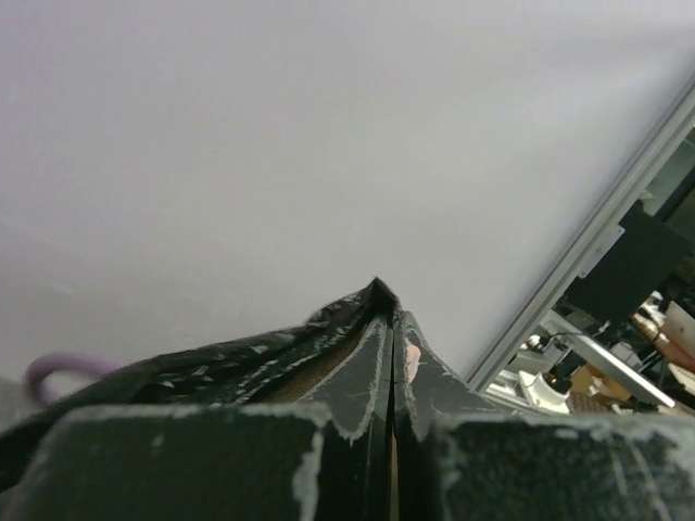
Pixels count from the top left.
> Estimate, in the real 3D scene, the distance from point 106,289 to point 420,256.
18.7in.
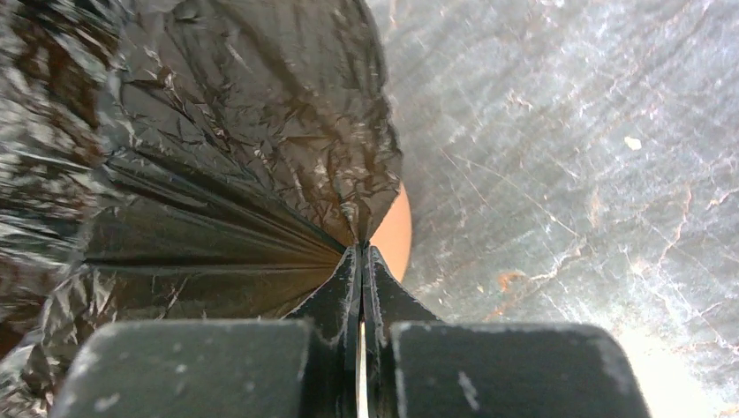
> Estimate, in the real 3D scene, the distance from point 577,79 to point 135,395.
12.8in.
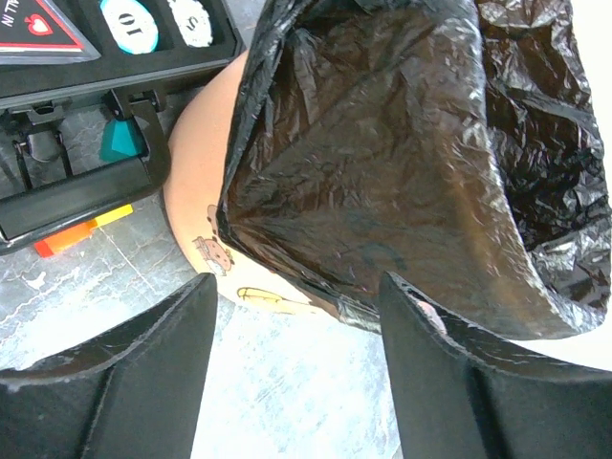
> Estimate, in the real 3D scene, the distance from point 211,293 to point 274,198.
2.8in.
